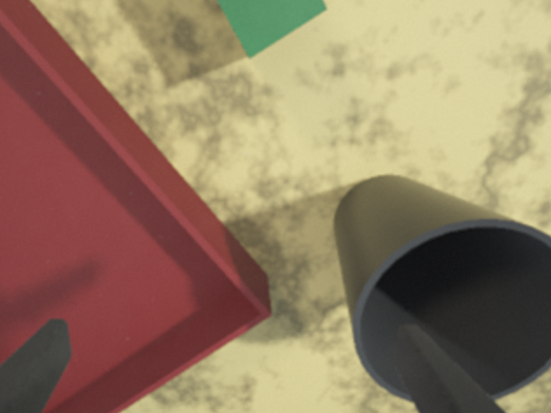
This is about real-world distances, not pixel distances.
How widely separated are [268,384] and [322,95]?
20.7 centimetres

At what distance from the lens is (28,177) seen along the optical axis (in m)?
0.245

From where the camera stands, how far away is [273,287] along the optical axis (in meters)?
0.287

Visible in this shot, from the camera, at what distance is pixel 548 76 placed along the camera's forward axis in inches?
10.00

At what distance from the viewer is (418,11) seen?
0.237 m

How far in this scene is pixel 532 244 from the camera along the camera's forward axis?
18.3 cm

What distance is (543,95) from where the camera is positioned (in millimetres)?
257

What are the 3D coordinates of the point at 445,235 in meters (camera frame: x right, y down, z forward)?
(0.095, 0.017, 0.260)

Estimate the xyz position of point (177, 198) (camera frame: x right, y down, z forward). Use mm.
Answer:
(-54, -4, 223)

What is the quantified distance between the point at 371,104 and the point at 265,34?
9.3cm

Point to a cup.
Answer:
[453,284]

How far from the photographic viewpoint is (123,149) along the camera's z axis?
202mm

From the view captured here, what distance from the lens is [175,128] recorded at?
246mm
